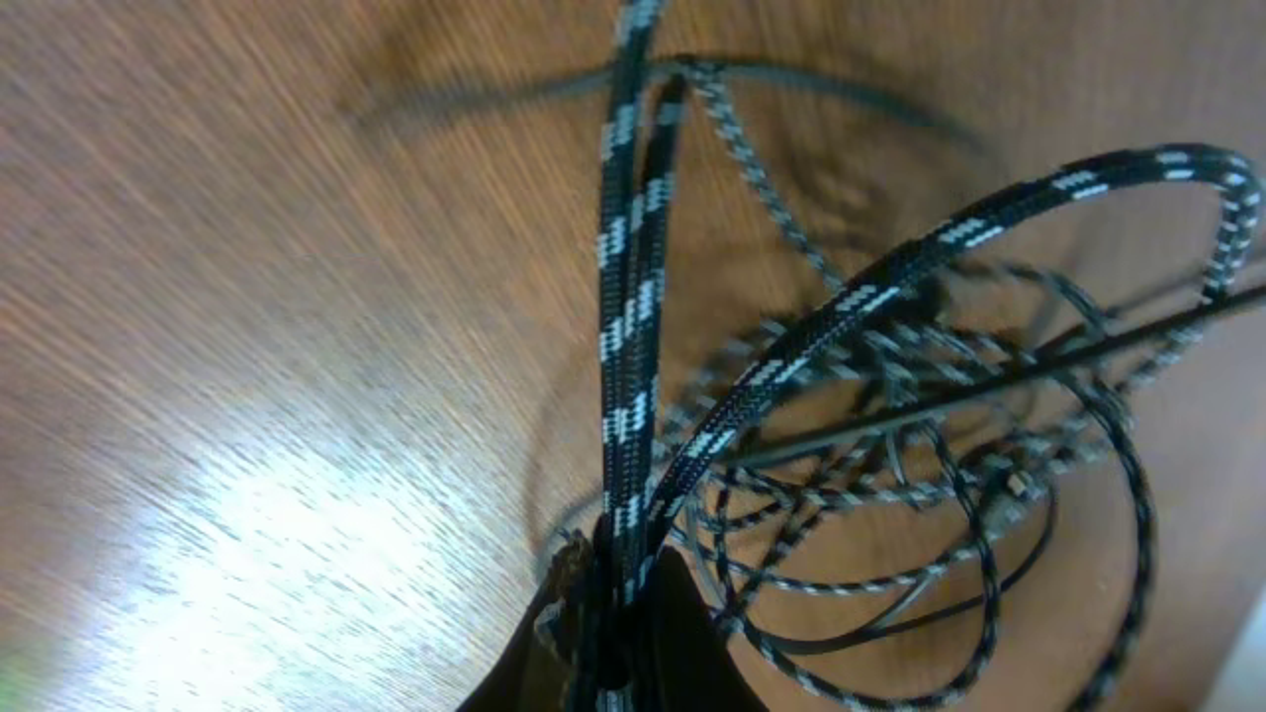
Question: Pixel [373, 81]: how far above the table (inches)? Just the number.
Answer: 0.0

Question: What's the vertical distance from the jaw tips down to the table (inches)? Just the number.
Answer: 4.0

